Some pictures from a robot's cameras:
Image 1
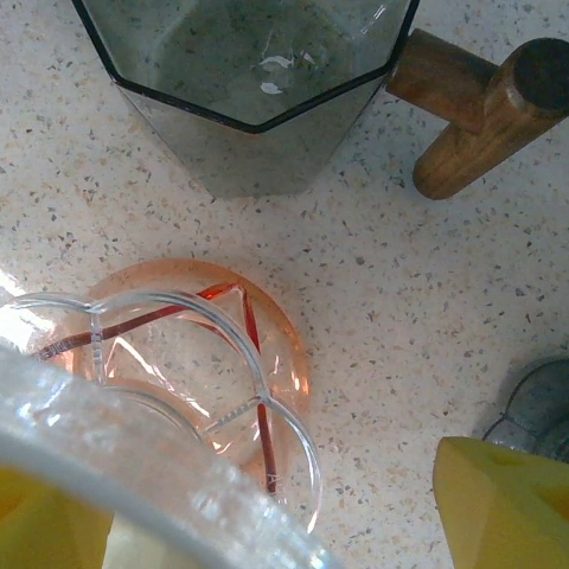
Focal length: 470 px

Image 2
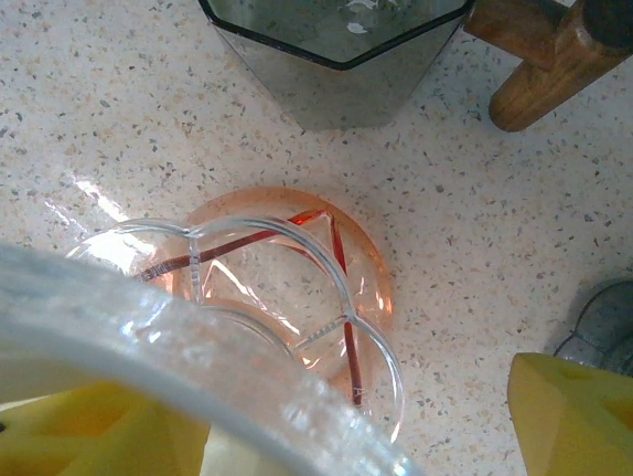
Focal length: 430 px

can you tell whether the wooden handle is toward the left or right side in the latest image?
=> right
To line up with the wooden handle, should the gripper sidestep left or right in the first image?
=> right
